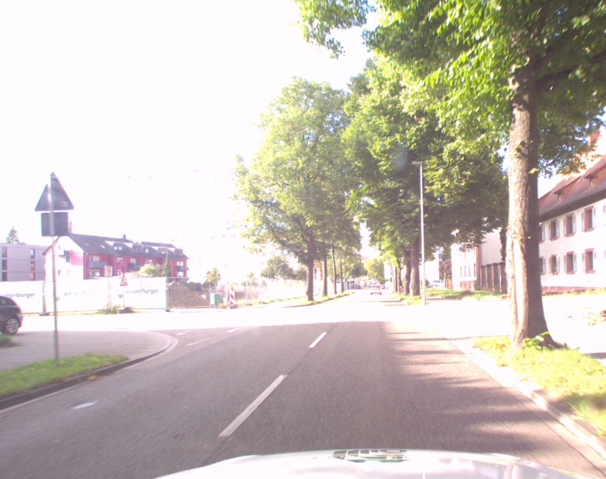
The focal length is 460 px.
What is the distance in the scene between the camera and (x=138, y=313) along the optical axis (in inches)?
1055

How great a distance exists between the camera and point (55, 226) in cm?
896

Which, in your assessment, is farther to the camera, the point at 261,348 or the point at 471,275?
the point at 471,275

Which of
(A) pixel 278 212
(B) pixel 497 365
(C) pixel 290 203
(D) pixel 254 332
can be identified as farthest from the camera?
(A) pixel 278 212

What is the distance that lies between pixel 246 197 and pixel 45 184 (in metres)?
26.1

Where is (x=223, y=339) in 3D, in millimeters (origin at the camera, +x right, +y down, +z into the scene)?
(-2158, 2820, 13211)

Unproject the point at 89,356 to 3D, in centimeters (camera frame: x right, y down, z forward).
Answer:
(-438, 244, 1010)

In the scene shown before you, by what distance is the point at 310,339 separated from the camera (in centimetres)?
1179

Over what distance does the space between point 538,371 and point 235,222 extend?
3440 centimetres

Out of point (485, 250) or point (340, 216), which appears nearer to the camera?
point (340, 216)

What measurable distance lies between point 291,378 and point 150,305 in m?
22.6

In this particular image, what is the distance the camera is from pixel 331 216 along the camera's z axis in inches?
1683

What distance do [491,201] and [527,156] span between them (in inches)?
833

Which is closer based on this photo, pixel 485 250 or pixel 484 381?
pixel 484 381

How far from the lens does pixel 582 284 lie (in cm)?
3091

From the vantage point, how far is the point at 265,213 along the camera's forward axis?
3645cm

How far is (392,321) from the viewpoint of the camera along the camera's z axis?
1550 cm

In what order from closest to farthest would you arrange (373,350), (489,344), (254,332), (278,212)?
(489,344)
(373,350)
(254,332)
(278,212)

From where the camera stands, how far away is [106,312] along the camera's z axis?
27.8 metres

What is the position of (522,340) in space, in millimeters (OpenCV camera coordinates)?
(3812, 1705, 7337)

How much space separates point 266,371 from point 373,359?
1996 mm

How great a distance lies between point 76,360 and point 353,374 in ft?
18.0

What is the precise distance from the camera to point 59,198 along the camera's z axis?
29.6 ft
